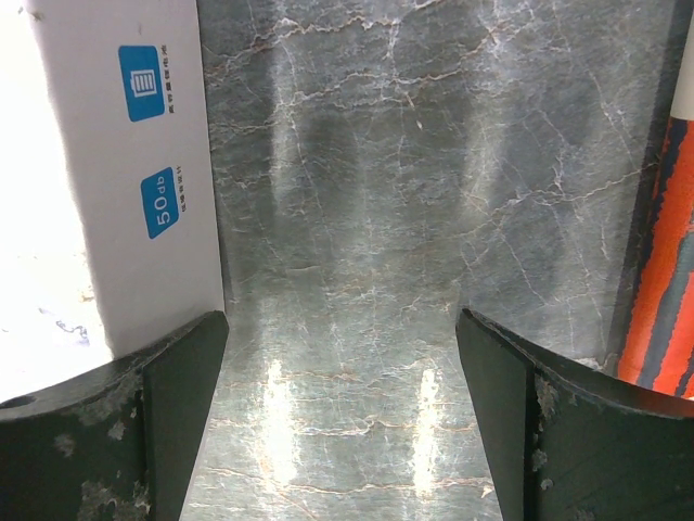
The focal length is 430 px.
Input: How far away does point (84, 504) sit from the point where this was shot? No need to be exact.
Output: The depth is 7cm.
Input: Tell me how far into the scene point (165, 28) sits, measured from the camera. No need to be exact.
Output: Roughly 11cm.
Input: What's the depth to point (599, 388)? No need to be exact.
Output: Estimated at 8cm.
